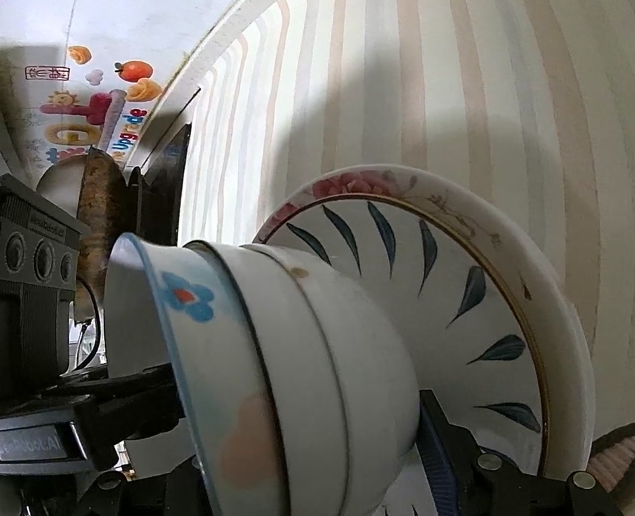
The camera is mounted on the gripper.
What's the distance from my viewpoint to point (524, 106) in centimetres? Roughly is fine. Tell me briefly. The camera is separated from point (524, 106) by 12 centimetres.
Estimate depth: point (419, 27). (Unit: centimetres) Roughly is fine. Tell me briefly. Along the camera's viewing axis, point (419, 27) is 16 centimetres out.
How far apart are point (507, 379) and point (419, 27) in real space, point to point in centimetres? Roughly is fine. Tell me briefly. The estimated distance from point (419, 27) to point (507, 379) is 19 centimetres.
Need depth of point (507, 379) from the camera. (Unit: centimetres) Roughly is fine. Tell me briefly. Measured from the camera, point (507, 379) is 8 centimetres away.
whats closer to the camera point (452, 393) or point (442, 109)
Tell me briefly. Between point (452, 393) and point (442, 109), the one more in the foreground is point (452, 393).
